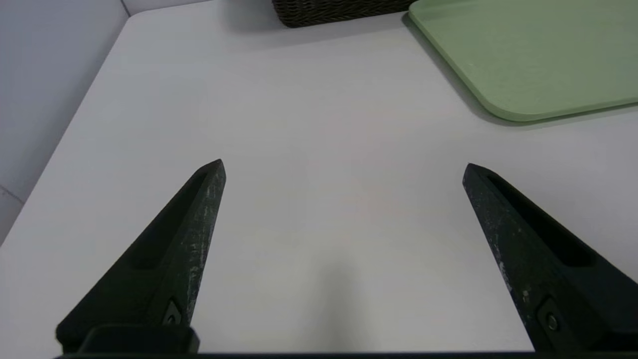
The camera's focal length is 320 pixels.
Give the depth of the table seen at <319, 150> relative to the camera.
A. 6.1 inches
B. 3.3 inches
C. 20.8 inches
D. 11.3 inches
D
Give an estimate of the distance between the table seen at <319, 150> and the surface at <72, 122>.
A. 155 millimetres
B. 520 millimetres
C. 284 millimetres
C
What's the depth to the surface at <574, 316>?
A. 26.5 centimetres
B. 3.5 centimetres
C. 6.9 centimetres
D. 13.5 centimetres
C
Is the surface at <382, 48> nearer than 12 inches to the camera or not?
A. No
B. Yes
A
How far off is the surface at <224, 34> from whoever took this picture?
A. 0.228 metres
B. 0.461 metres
B
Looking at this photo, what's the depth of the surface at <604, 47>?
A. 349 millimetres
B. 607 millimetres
A
